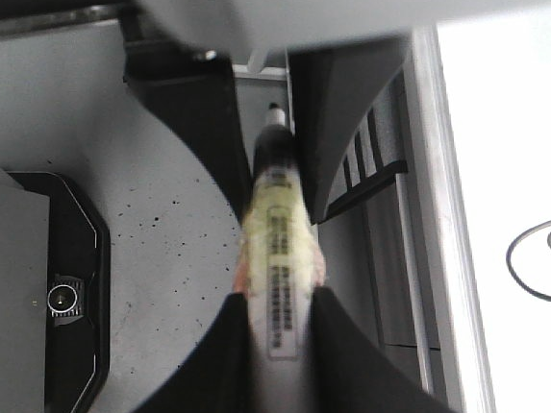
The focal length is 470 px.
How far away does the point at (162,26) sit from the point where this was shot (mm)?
90 millimeters.

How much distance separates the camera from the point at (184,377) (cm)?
7.8 centimeters.

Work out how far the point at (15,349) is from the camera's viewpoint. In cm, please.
70.9 centimeters.

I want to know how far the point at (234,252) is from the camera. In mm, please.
1081 millimeters.

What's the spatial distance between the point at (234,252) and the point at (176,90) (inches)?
38.8 inches.

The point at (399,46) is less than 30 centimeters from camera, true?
Yes.

